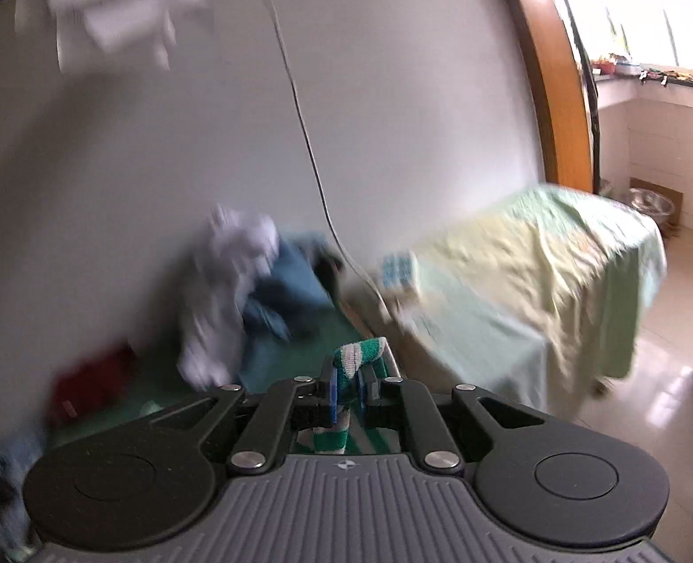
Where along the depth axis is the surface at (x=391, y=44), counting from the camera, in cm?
It's about 67.1 centimetres away.

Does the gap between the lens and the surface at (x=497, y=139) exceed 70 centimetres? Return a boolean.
True

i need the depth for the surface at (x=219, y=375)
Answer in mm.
Roughly 500 millimetres.

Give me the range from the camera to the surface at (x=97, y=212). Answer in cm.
The depth is 56.4 centimetres.

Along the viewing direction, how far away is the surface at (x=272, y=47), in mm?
About 581 millimetres.

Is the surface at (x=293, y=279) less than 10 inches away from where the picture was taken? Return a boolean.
False

